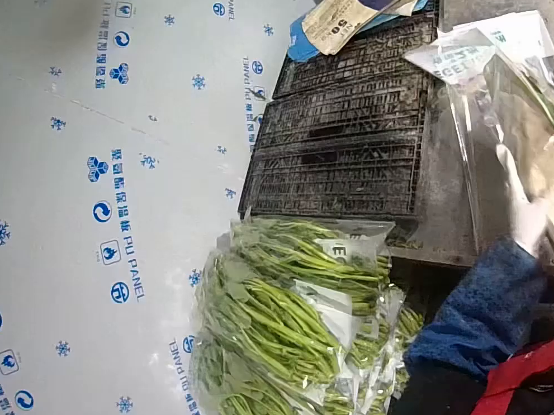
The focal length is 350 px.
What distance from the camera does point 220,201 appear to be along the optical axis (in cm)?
107.1

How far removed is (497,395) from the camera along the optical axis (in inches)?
8.50

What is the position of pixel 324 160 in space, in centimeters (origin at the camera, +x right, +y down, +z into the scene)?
(12.6, -12.5, 90.9)

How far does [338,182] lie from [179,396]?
76.9 centimetres

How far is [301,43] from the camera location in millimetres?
1144

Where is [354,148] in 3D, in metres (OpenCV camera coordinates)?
(0.194, -0.150, 0.847)

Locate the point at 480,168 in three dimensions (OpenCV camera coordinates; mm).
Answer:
(427, -90, 636)

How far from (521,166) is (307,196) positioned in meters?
0.579

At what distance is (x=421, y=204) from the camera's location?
0.703 meters

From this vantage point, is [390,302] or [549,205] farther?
[390,302]

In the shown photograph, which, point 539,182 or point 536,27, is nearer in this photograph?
point 539,182

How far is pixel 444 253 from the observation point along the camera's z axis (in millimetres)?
642

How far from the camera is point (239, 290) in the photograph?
2.653 ft

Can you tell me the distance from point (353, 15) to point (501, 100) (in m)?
0.673

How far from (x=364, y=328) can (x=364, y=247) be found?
0.176 m

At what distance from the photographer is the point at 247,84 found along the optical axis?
117.1cm

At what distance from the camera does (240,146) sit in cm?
113.1

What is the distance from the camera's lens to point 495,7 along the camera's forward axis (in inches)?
27.51

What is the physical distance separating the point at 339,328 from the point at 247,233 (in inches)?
14.98

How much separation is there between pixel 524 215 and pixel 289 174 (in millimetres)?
696
